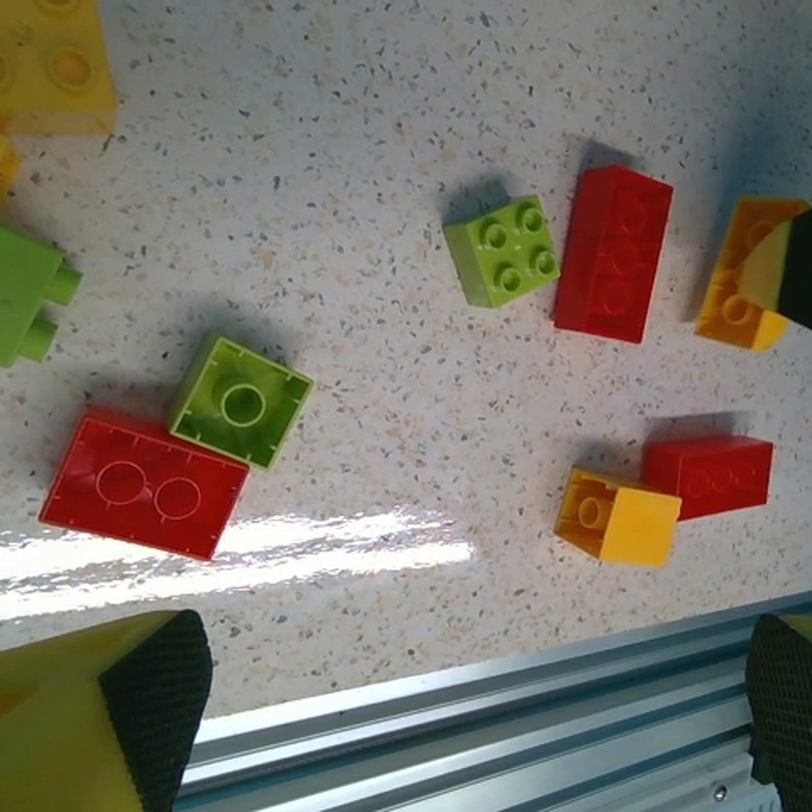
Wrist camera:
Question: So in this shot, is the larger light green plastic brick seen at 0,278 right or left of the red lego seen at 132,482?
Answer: left

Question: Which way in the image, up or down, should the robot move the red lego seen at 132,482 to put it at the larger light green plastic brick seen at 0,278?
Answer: up

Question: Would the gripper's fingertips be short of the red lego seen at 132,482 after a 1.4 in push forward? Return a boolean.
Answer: true

